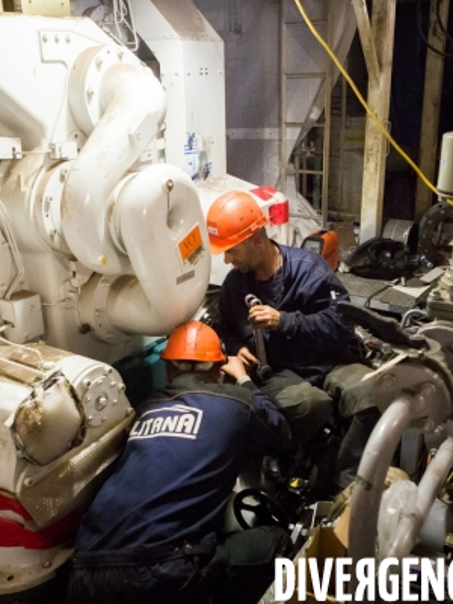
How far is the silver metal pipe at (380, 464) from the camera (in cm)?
138.9
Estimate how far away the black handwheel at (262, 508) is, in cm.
262.5
